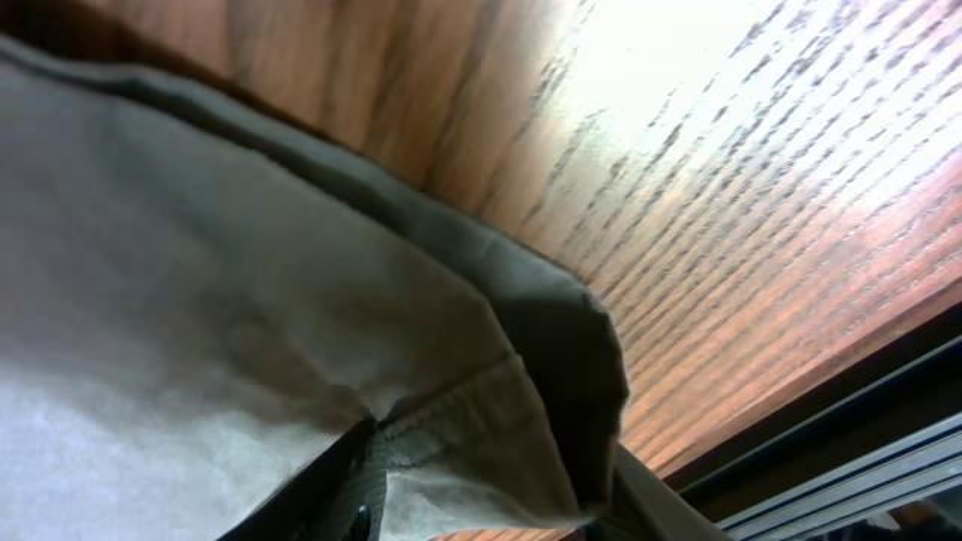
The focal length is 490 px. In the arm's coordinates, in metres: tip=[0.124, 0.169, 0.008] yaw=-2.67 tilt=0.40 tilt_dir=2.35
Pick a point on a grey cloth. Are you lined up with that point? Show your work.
Grey cloth: pixel (256, 299)
Spot straight below the gripper: (475, 447)
Gap right in the image ~ -0.034 m
Gap up in the image ~ 0.032 m
Image right, in the arm's axes = (cos(yaw), sin(yaw)) = (cos(-2.67), sin(-2.67)) = (-0.891, -0.454)
Image up, in the arm's axes = (-sin(yaw), cos(yaw)) = (0.454, -0.891)
Move = gap right * image right + gap up * image up = -0.034 * (-0.891, -0.454) + 0.032 * (0.454, -0.891) = (0.045, -0.013) m
Goal = tip + move = (0.124, 0.169) + (0.045, -0.013) = (0.169, 0.156) m
Length of the move = sqrt(0.045**2 + (-0.013)**2) = 0.047 m
Lined up (within 0.02 m)? 0.047 >= 0.02, so no
